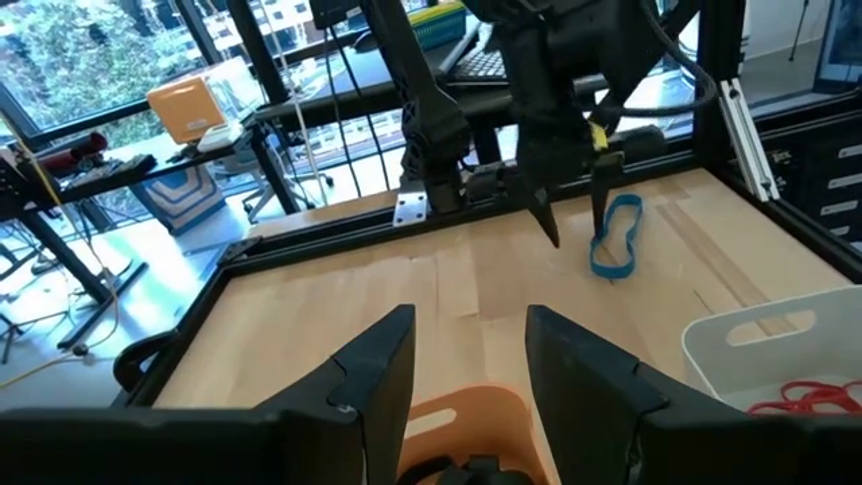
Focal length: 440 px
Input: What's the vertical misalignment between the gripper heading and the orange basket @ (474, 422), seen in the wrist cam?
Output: In the gripper's own frame, the orange basket @ (474, 422)'s up/down displacement from the approach line is 162 mm down.
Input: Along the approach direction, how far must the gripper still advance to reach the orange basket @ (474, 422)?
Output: Along the tool axis, the orange basket @ (474, 422) sits beyond the tool tip by 146 mm.
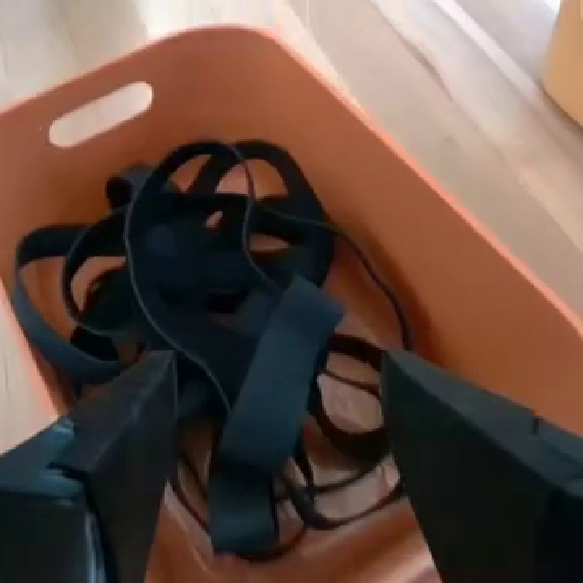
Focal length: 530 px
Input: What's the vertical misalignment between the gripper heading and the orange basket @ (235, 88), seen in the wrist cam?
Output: In the gripper's own frame, the orange basket @ (235, 88)'s up/down displacement from the approach line is 58 mm up.
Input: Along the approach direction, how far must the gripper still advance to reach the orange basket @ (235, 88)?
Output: Along the tool axis, the orange basket @ (235, 88) sits beyond the tool tip by 141 mm.
